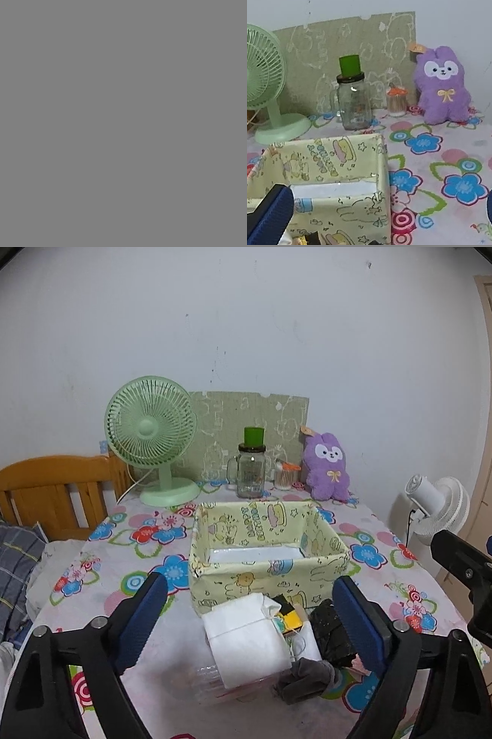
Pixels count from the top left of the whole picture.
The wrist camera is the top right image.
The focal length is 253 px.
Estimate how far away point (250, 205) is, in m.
0.262
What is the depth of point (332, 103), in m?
0.780
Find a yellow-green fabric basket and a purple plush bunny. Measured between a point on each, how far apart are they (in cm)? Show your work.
Yellow-green fabric basket: at (326, 201), depth ≈ 26.6 cm
Purple plush bunny: at (443, 85), depth ≈ 62.7 cm
Difference in the image plane ≈ 27.0 cm
Depth difference = 62.7 - 26.6 = 36.1 cm
Total distance = √(difference in the image plane² + depth difference²) = √(27.0² + 36.1²) = 45.1 cm
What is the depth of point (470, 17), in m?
0.677
